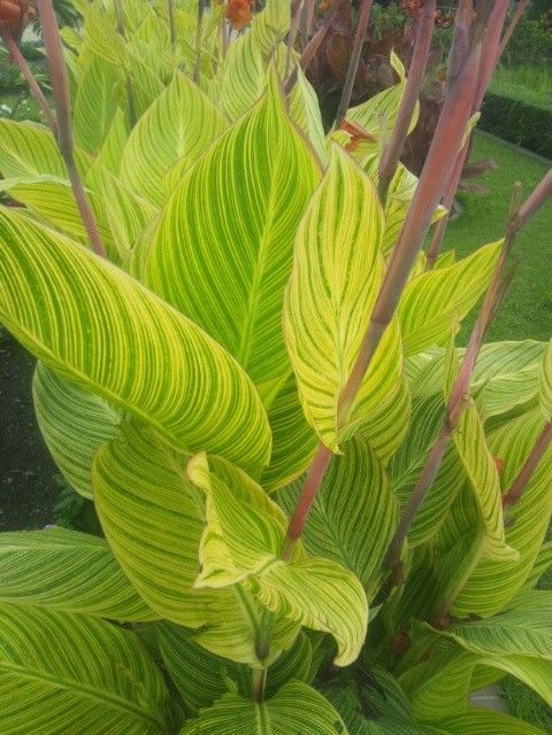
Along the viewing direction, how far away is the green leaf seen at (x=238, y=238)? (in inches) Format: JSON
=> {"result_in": 50.3}
